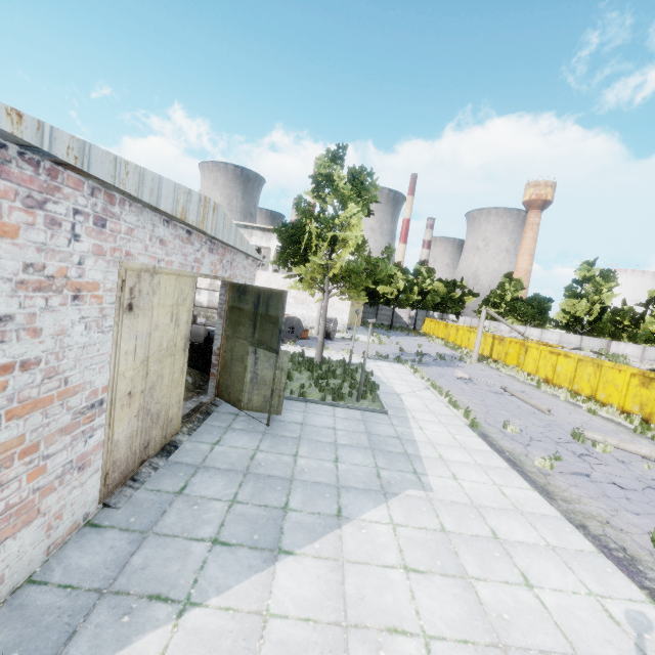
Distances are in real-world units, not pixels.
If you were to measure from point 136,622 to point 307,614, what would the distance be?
1995 mm

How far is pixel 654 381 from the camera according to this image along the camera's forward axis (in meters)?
16.0

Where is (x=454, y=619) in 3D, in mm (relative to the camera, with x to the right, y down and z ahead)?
(1707, 3914, 4387)

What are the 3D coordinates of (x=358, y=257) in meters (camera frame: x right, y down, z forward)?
(1.68, -3.77, 17.62)

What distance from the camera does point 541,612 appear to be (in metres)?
4.70

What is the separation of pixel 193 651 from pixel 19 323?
4.00 metres

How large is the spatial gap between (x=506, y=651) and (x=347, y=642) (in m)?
2.01

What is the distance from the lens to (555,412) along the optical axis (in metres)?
15.9

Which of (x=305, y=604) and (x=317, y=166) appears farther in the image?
(x=317, y=166)

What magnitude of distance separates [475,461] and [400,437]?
7.04ft

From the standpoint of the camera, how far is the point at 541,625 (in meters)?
4.49

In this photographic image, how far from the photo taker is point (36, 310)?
3646 mm

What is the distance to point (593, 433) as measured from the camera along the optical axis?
12.4 metres

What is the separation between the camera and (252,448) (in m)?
8.09

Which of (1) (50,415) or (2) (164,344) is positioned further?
(2) (164,344)

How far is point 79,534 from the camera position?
190 inches

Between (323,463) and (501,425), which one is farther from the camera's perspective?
(501,425)

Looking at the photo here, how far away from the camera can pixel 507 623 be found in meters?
4.44

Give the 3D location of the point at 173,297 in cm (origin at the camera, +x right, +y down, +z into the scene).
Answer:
(-321, -63, 682)

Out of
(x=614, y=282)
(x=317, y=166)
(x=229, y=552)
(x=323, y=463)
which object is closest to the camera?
(x=229, y=552)

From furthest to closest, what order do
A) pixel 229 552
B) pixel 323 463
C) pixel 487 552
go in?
pixel 323 463 → pixel 487 552 → pixel 229 552

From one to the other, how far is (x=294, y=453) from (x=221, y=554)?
3.38 meters

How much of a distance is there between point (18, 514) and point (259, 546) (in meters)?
3.11
